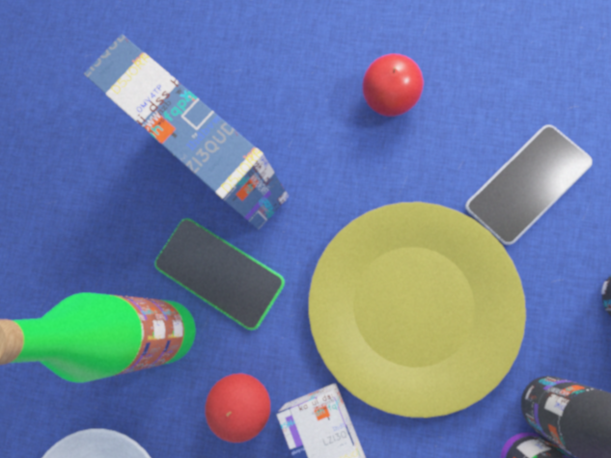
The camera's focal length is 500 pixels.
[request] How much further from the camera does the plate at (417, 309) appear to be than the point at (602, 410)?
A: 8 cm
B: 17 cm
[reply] B
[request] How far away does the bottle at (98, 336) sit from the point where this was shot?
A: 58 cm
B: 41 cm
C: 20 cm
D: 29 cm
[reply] B
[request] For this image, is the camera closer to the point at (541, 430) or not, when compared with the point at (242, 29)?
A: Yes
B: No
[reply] A
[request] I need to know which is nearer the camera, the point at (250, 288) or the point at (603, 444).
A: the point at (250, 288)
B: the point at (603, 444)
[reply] B
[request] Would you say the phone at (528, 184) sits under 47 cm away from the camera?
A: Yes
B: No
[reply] B
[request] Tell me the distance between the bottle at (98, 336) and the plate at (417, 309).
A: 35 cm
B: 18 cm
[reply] A
